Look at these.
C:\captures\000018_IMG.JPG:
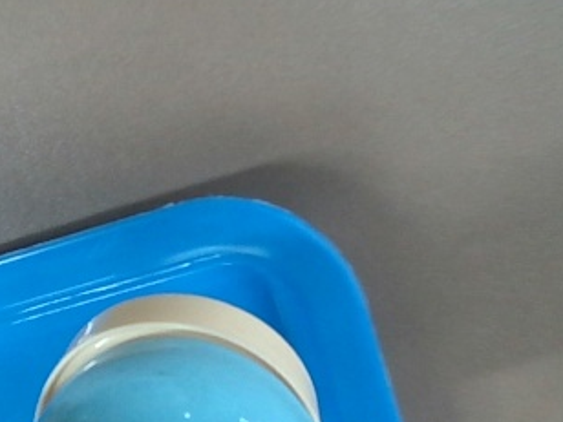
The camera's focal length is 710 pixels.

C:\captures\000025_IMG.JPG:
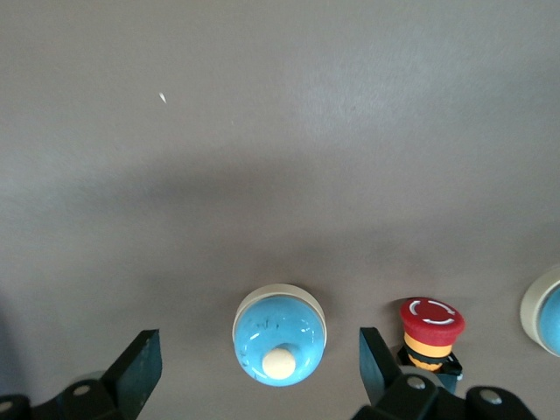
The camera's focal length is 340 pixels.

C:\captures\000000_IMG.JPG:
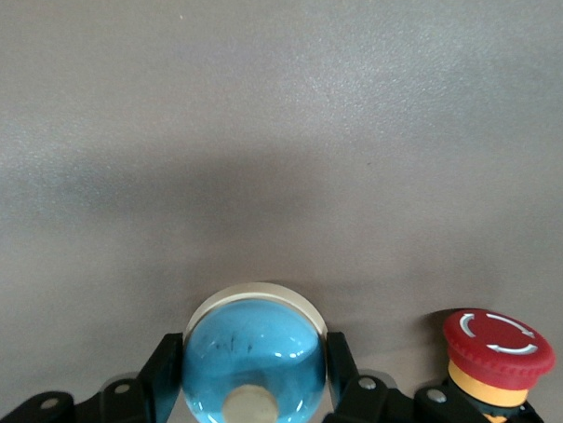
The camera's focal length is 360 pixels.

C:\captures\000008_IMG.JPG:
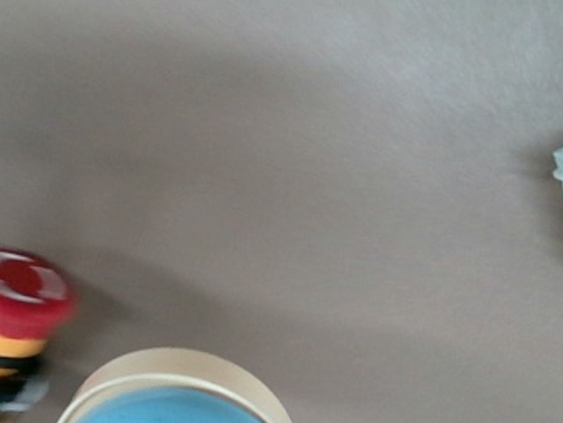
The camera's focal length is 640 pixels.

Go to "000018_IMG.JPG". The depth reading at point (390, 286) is 21.2 cm.
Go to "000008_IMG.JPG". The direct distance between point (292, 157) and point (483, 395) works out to 11.3 cm.
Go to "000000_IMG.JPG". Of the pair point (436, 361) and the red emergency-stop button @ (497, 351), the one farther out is point (436, 361).
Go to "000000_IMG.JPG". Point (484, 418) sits 9.4 cm from the camera.
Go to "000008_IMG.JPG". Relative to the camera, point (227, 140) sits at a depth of 21.5 cm.
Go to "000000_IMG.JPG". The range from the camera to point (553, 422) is 17.6 cm.
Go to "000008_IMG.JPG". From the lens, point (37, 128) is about 21.3 cm away.
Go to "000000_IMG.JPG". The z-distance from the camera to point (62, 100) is 14.3 cm.
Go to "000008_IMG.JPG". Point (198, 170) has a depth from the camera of 21.7 cm.
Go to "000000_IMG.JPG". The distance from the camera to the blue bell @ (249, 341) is 13.2 cm.
